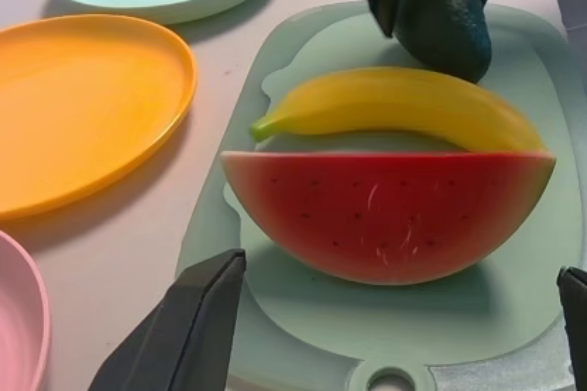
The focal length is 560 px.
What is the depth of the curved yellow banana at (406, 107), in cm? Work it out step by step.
Actual size ≈ 13.3 cm
Edges: (281, 101), (520, 114)
Size in pixels = √((520 - 281)² + (114 - 101)²) = 239 px
Distance from the camera = focal length · actual size / size in pixels = 560 · 13.3 / 239 = 31.2 cm
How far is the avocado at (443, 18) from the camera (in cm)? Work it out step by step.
Actual size ≈ 5.4 cm
Edges: (399, 13), (485, 24)
Size in pixels = √((485 - 399)² + (24 - 13)²) = 87 px
Distance from the camera = focal length · actual size / size in pixels = 560 · 5.4 / 87 = 34.8 cm
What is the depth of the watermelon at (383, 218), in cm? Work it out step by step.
Actual size ≈ 10.9 cm
Edges: (253, 218), (524, 218)
Size in pixels = 524 - 253 = 271 px
Distance from the camera = focal length · actual size / size in pixels = 560 · 10.9 / 271 = 22.5 cm
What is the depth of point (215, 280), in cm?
10.7
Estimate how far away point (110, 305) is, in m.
0.26
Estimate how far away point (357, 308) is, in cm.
24.3
